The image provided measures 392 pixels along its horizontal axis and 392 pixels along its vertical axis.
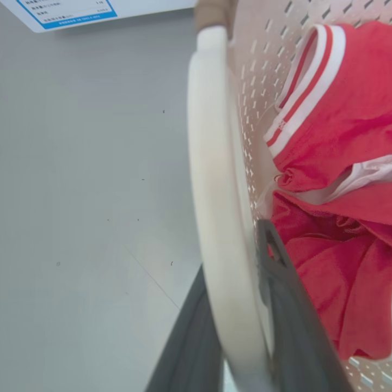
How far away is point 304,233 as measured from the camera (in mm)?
160

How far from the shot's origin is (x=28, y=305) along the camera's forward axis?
0.817 feet

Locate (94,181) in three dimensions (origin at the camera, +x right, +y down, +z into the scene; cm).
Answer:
(-8.6, -1.2, 25.7)

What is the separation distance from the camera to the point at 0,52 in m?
0.274

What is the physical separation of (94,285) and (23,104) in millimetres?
170

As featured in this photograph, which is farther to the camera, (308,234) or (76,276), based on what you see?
(76,276)

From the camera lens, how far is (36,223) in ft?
0.852

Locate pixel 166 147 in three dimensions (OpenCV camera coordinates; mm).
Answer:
(-25, -43, 249)

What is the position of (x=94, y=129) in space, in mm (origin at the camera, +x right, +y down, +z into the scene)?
(-86, -58, 259)

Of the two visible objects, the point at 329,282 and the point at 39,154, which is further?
the point at 39,154

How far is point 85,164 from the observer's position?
25.8 centimetres

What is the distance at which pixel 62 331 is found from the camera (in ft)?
0.790

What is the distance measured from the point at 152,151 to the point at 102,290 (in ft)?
0.409

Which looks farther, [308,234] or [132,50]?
[132,50]

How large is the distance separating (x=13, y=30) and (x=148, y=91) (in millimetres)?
134

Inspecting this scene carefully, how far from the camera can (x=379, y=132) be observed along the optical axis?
0.143 metres

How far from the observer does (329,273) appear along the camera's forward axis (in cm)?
13.8

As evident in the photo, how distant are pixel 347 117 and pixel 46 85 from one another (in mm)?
253

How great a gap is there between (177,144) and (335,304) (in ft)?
0.586

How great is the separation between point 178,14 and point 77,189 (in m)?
0.180

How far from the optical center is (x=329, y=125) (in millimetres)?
138
